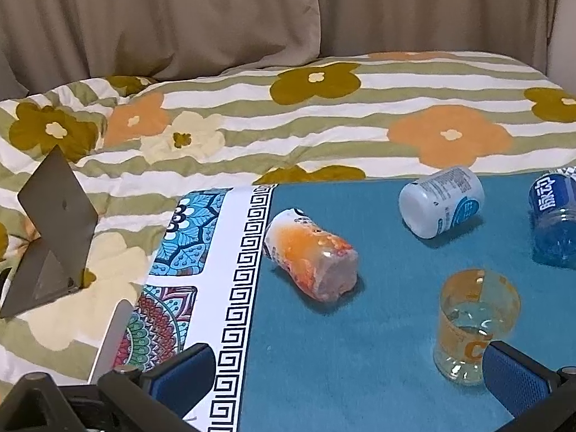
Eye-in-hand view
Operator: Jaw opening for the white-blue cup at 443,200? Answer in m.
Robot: ~0.060 metres.
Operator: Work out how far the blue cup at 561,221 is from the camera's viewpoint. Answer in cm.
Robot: ~37.1 centimetres.
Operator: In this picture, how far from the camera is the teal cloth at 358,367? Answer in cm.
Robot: ~34.4 centimetres.
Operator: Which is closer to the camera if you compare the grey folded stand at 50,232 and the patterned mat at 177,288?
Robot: The patterned mat.
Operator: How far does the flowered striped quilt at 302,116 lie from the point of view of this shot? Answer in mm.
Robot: ~1029 millimetres.
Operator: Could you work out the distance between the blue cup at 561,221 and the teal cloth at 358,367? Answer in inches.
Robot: ~9.5 inches.
